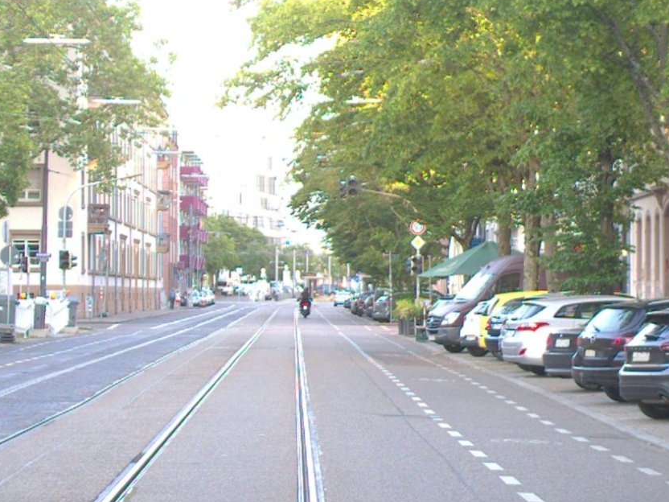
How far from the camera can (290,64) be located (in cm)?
6411

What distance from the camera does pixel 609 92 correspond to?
44.6 metres

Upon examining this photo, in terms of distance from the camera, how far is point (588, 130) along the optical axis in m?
53.0

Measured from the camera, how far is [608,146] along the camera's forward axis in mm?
45468

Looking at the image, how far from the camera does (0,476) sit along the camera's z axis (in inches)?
876

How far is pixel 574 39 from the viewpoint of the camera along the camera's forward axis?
43964 mm
